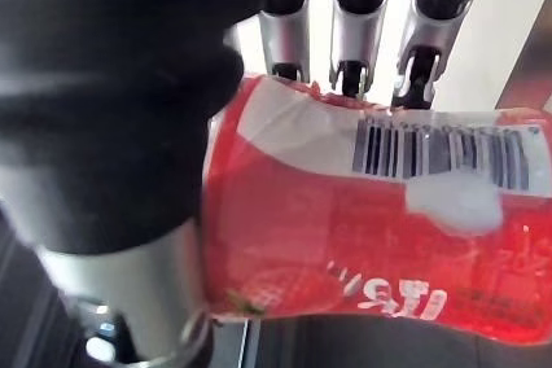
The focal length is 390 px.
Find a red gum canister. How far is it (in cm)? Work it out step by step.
Pixel: (397, 222)
Edges: (385, 315), (407, 111)
Span in the image = √((407 − 385)² + (315 − 111)²) = 205 px
Actual span ≈ 4.9 cm
Distance from the camera = focal length × actual span ÷ span in the image = 390 × 4.9 ÷ 205 = 9.3 cm
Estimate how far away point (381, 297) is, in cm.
8.6
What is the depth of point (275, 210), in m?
0.084
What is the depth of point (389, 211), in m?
0.086
